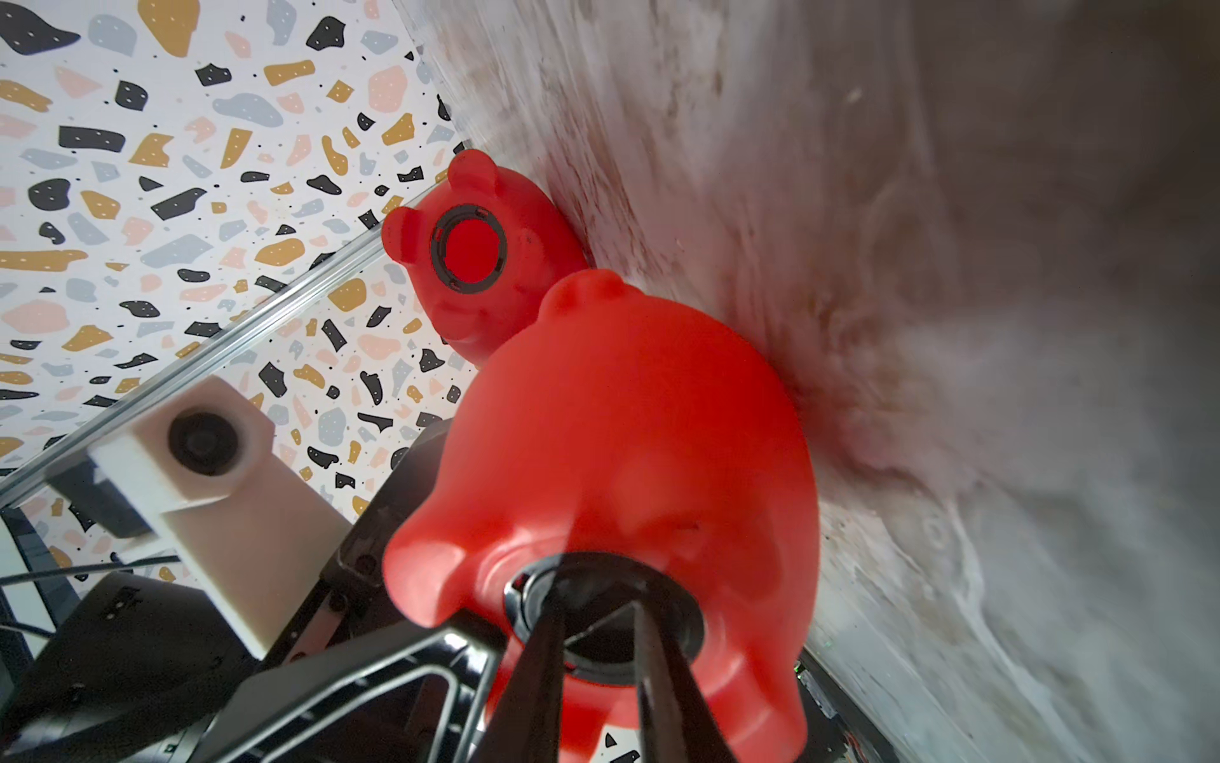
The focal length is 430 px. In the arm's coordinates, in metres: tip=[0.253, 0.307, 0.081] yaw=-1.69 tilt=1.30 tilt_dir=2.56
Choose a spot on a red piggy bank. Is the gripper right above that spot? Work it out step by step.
Red piggy bank: at (485, 245)
Where the gripper would land: (604, 622)
Gap right in the picture ≈ -0.144 m
Gap up in the picture ≈ -0.133 m (measured parallel to the ground, though from here the point appears above the landing spot)
Picture right, in the arm's axes = (cos(yaw), sin(yaw)) = (cos(-1.69), sin(-1.69)) = (-0.119, -0.993)
Picture up, in the arm's axes = (-sin(yaw), cos(yaw)) = (0.993, -0.119)
Move = gap right × picture right + gap up × picture up = -0.144 × (-0.119, -0.993) + (-0.133) × (0.993, -0.119) = (-0.115, 0.159) m
New position = tip + move = (0.253, 0.307) + (-0.115, 0.159) = (0.138, 0.466) m
Length of the move = √((-0.115)² + 0.159²) = 0.196 m
Lined up (within 0.02 m)? 0.196 ≥ 0.02, so no
